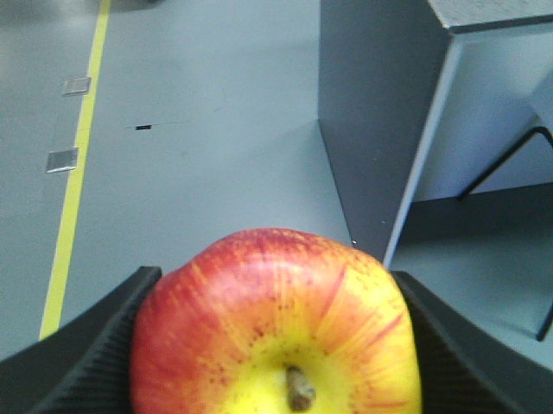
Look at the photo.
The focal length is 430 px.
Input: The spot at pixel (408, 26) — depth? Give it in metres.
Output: 0.70 metres
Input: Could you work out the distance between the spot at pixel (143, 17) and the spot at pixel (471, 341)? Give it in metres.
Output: 2.51 metres
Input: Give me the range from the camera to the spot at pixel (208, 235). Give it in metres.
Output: 1.47 metres
